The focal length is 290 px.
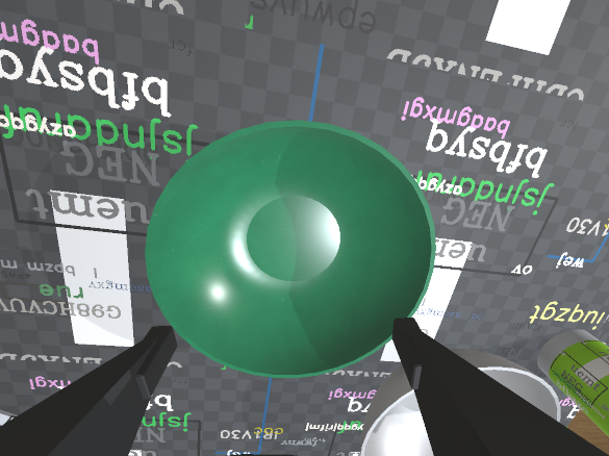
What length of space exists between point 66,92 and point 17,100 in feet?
0.099

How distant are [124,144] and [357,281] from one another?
0.639 feet

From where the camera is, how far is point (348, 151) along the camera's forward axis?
17.5 centimetres

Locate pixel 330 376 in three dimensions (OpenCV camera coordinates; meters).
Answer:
(0.026, 0.149, 0.289)

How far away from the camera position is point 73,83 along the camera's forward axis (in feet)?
0.596

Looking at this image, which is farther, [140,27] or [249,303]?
[249,303]

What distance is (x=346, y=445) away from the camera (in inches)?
13.01

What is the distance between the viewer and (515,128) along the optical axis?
0.691 feet

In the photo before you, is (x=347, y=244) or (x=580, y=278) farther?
(x=580, y=278)

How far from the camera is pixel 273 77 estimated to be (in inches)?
7.39

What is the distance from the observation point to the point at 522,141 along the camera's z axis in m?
0.214

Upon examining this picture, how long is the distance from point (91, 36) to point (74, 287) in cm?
17.9

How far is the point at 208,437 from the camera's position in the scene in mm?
308

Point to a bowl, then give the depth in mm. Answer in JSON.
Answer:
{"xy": [289, 249], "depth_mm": 229}

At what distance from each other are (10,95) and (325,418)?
0.373m

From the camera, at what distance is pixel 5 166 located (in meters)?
0.196

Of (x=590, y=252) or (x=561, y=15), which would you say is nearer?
(x=561, y=15)

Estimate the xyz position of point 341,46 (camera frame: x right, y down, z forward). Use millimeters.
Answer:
(24, -115, 184)
